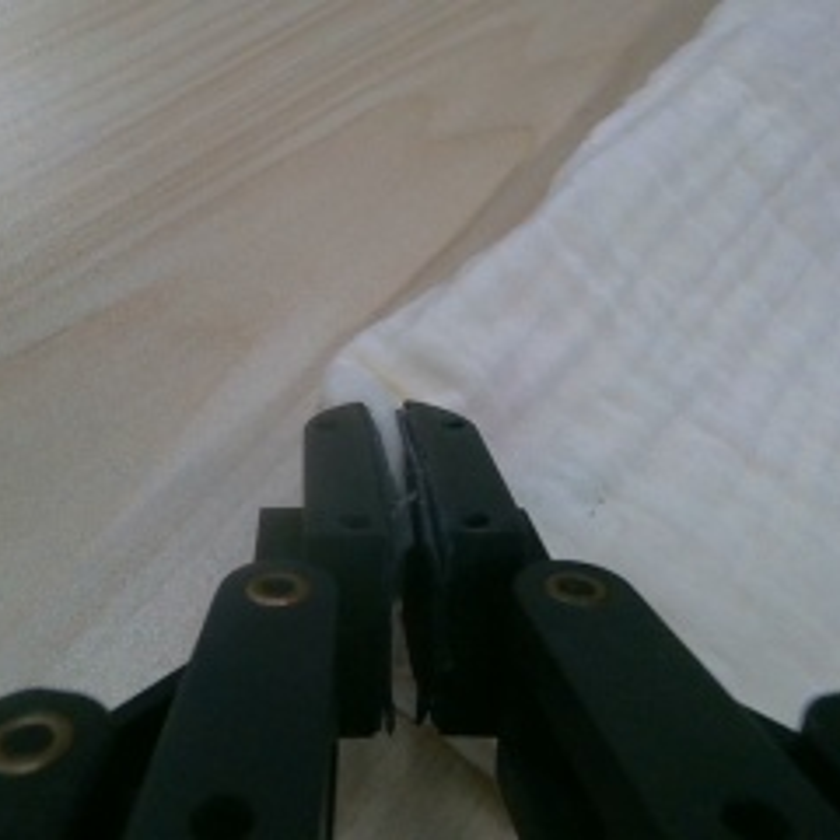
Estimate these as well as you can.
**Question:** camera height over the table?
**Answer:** 109 mm

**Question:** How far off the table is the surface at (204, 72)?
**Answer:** 0 mm

